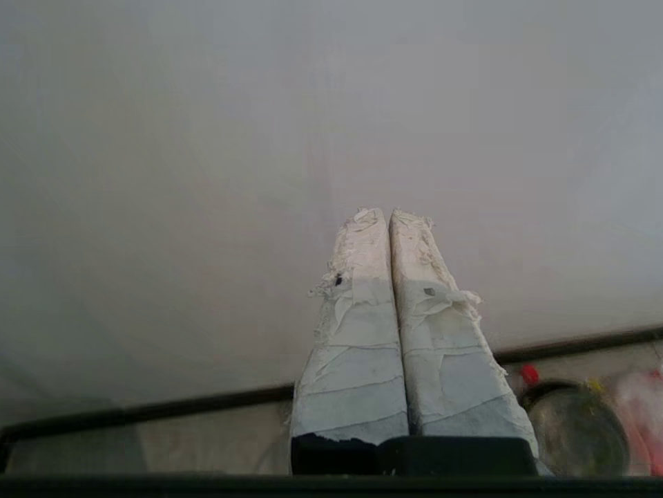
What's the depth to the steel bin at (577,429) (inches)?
roughly 26.6 inches
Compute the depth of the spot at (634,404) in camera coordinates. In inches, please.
roughly 27.0 inches
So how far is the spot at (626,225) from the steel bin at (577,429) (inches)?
roughly 12.8 inches
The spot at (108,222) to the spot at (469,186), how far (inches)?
roughly 16.0 inches
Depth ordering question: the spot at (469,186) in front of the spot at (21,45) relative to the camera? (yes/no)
no
